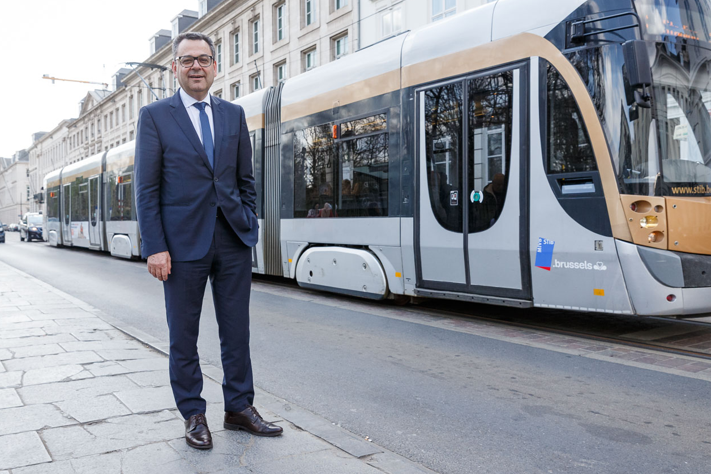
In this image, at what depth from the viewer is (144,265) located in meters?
16.3

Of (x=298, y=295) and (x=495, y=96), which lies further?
(x=298, y=295)

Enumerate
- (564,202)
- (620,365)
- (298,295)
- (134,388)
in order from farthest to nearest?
(298,295) > (564,202) > (620,365) > (134,388)

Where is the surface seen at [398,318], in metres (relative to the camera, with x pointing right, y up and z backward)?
(0.51, -0.95, -7.60)

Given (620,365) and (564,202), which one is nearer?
(620,365)

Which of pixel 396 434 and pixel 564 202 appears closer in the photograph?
pixel 396 434

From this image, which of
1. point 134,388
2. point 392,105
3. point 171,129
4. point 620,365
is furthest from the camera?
point 392,105

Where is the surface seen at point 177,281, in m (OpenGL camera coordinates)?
(-0.91, -0.23, -3.32)

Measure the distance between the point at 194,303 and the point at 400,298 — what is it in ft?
18.0

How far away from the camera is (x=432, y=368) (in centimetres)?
517

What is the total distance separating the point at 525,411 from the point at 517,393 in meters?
0.39

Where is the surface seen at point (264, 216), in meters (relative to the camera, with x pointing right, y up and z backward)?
(-1.49, 0.34, -10.64)

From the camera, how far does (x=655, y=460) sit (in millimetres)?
3265

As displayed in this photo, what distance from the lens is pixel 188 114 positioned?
3.36 m

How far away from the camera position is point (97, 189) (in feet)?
68.7

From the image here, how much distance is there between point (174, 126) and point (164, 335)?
3.87 m

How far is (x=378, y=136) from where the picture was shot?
322 inches

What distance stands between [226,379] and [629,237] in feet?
12.6

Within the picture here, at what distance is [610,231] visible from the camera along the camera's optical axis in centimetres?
577

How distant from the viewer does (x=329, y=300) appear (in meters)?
9.29

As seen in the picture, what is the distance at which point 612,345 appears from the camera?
234 inches

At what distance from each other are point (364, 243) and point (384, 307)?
0.89 m

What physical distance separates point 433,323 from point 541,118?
2.50 m
